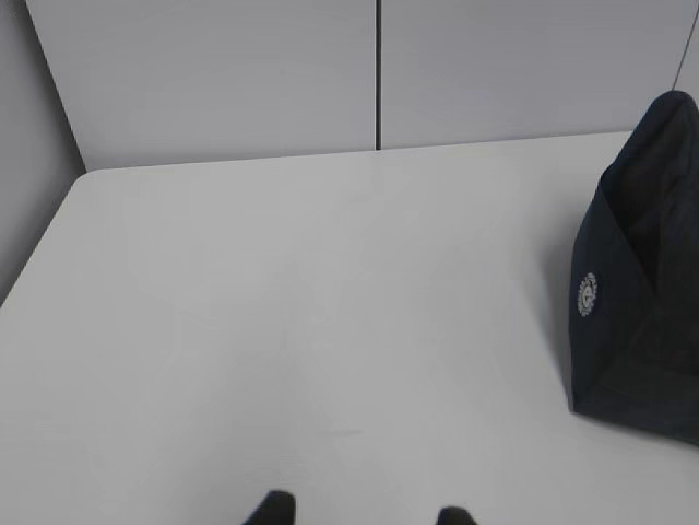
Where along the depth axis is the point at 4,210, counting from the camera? 562 millimetres
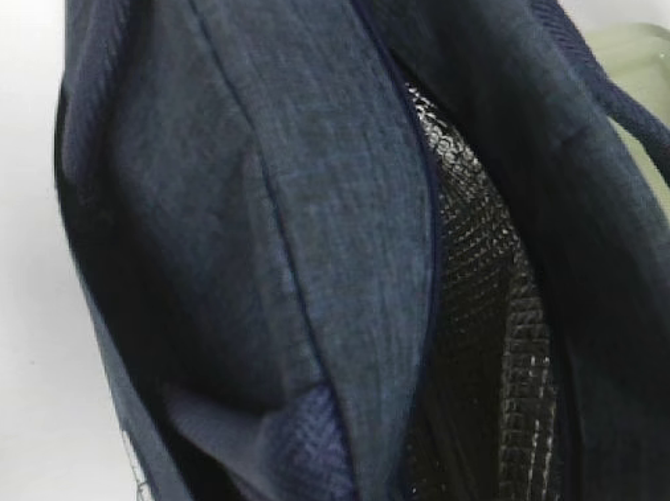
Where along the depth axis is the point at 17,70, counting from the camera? 259 millimetres
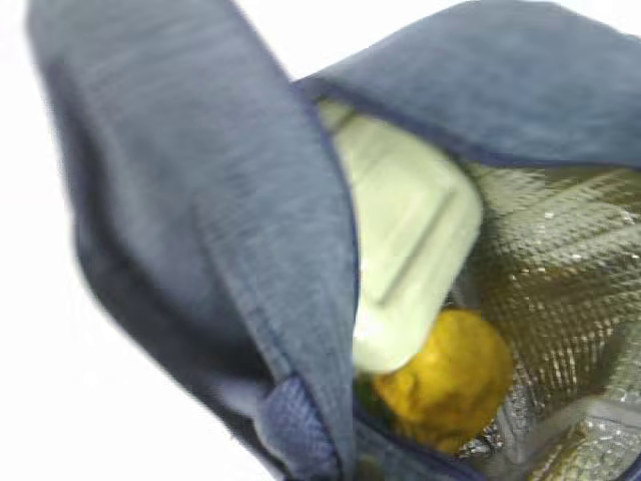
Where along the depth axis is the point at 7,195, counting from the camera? 329 millimetres
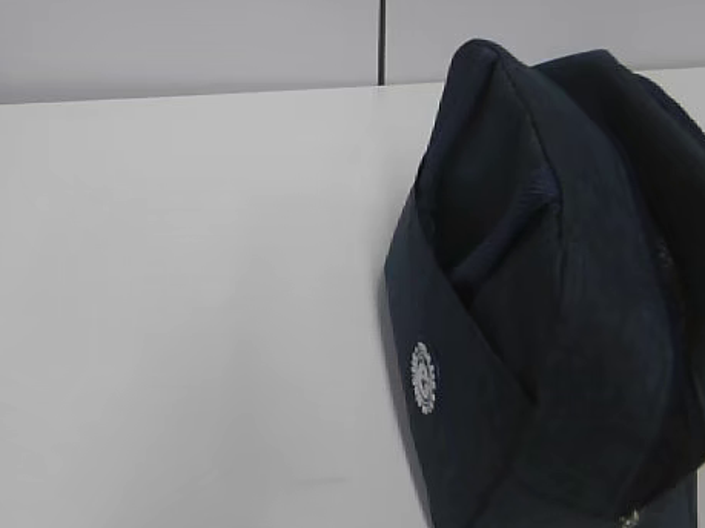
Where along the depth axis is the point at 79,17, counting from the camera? 569 millimetres
